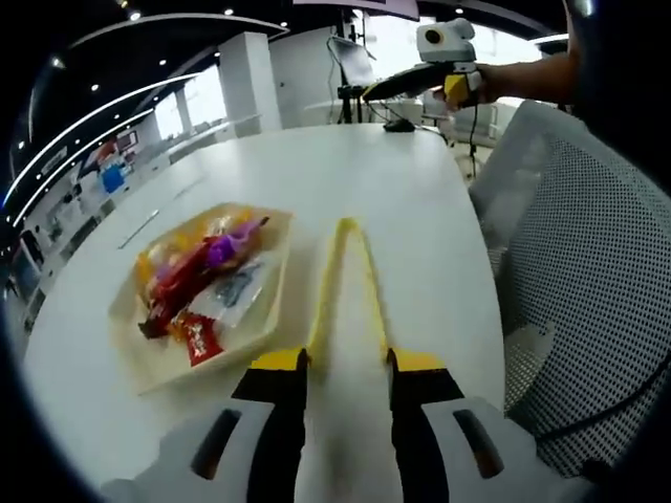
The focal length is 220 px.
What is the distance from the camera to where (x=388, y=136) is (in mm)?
511

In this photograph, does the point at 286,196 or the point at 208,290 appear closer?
the point at 208,290

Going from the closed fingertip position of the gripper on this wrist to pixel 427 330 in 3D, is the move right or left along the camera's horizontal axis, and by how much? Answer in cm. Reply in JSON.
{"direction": "right", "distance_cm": 5.6}

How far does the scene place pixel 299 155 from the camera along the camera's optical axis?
0.443 meters

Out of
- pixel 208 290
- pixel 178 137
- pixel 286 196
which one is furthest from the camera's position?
pixel 178 137

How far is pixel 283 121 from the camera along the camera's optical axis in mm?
4354

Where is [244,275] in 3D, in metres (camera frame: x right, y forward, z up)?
(-0.078, 0.161, -0.016)

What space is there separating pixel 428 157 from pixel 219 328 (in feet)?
1.379

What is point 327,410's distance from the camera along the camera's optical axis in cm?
10.1

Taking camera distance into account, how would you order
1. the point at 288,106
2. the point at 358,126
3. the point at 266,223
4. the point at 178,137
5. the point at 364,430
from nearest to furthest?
the point at 364,430 < the point at 266,223 < the point at 358,126 < the point at 178,137 < the point at 288,106

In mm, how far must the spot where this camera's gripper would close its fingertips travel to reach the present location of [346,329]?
16

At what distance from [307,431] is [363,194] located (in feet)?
0.839

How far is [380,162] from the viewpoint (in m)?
0.358

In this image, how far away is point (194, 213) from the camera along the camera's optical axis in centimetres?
30.5

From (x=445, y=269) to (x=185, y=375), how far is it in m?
0.204

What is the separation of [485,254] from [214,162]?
2.354 ft

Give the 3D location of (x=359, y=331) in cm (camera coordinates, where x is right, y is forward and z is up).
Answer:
(0.9, 13.8, -5.0)

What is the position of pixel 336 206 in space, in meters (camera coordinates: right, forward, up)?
(-0.010, 0.257, 0.056)

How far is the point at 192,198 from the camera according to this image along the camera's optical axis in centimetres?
35.9

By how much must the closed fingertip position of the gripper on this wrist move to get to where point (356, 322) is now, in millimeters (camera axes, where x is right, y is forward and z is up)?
(11, 19, 5)

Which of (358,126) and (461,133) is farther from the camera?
(461,133)

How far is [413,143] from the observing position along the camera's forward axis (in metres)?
0.456

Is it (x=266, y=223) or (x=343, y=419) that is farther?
(x=266, y=223)

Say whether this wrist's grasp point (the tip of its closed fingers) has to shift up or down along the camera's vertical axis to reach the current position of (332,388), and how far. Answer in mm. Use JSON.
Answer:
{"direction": "down", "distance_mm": 26}

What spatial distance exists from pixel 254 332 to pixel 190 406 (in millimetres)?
78

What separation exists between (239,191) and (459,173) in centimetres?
37.2

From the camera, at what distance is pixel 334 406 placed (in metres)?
0.102
